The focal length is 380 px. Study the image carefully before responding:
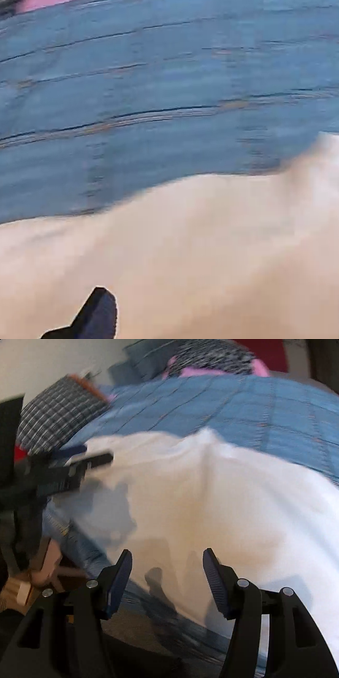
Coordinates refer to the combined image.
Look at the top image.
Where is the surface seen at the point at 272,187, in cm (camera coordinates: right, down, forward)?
(6.5, 1.1, 23.3)

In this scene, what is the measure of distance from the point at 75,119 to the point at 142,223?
20.2 centimetres

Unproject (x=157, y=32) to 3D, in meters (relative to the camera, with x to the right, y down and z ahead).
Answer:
(-0.021, -0.201, 0.529)

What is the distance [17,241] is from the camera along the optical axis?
215 millimetres

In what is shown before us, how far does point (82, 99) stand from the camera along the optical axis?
406 millimetres

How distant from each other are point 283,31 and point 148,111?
23.9 centimetres

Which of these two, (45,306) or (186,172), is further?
(186,172)

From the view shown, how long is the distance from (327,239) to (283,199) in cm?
3.9

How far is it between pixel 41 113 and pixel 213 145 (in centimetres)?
20.4

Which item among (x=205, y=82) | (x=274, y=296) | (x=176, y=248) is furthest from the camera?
(x=205, y=82)

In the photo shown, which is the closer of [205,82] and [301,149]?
[301,149]

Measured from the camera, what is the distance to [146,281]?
18.9cm

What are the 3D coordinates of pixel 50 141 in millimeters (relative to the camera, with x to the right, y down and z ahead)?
(-116, -28, 353)

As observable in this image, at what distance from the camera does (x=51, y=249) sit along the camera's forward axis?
208 millimetres

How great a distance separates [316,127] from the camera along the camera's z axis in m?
0.297

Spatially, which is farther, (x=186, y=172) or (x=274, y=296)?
(x=186, y=172)

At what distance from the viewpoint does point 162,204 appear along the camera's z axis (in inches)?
8.55

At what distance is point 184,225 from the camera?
0.685 ft

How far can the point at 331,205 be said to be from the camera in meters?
0.214

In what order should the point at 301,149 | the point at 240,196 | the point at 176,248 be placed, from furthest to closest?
the point at 301,149
the point at 240,196
the point at 176,248

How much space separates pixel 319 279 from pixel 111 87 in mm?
313

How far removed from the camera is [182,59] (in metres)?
0.441

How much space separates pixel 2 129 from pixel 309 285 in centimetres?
35.0
